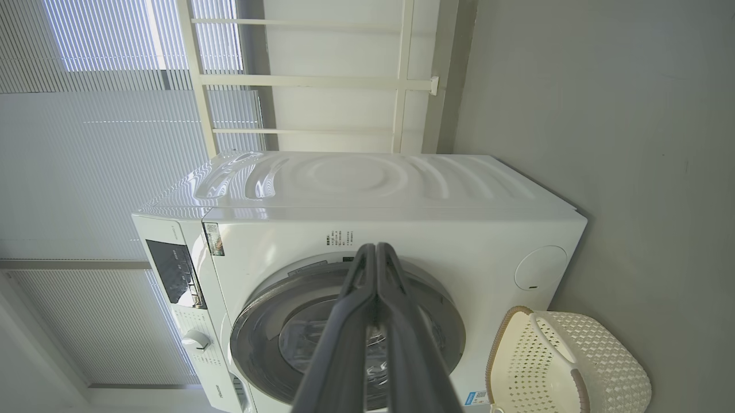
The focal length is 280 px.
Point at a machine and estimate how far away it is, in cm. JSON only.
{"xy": [401, 190], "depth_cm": 53.0}
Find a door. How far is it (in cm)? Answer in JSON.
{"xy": [270, 321], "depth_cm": 50.4}
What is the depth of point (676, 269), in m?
0.357
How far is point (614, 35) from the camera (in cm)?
44.3
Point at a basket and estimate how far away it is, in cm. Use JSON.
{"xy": [602, 355], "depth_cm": 39.0}
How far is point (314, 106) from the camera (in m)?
1.153
